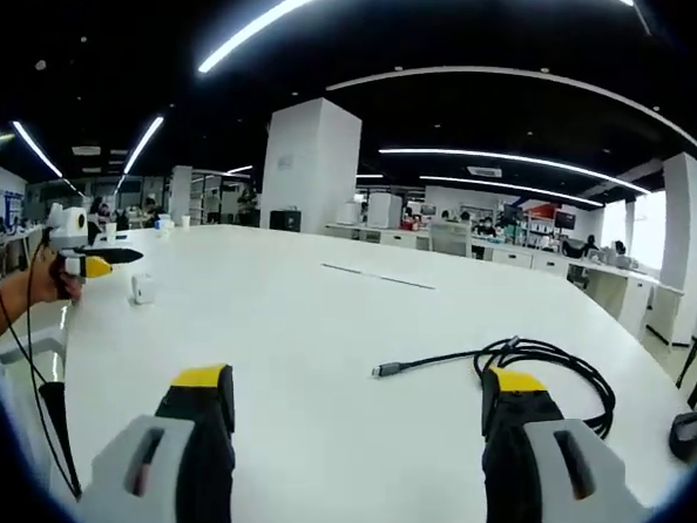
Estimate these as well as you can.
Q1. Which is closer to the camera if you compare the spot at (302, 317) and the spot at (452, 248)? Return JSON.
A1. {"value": "spot at (302, 317)"}

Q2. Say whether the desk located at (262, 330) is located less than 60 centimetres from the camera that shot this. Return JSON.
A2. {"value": true}

